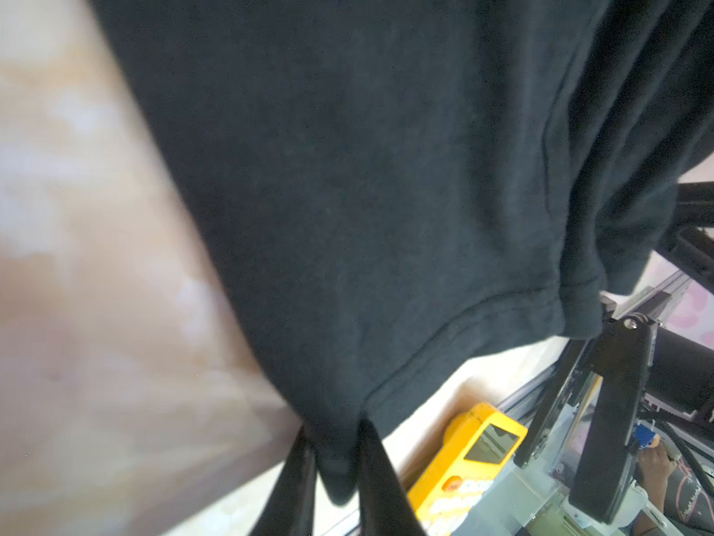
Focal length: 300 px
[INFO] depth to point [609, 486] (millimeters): 222
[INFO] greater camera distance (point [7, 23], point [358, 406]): point [358, 406]
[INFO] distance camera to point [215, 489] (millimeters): 80
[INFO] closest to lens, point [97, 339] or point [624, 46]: point [97, 339]
